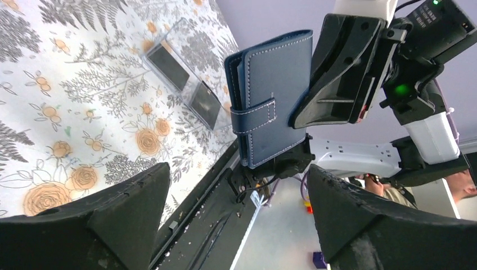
Always grabbing the rightmost remaining item in view, which of the card at [161, 58] or the blue wallet gets picked second? The card
If you number the objects in this photo along a horizontal line so that the card at [161, 58] gets a smaller number than the blue wallet, do you start counting from the right or left? Left
If a robot cleared objects in order of distance from the camera, farthest first, would the blue wallet be cleared before the card at [161, 58]? No
If the camera may only move in a straight line, which of the blue wallet or the card at [161, 58] is the shorter trip to bump? The blue wallet
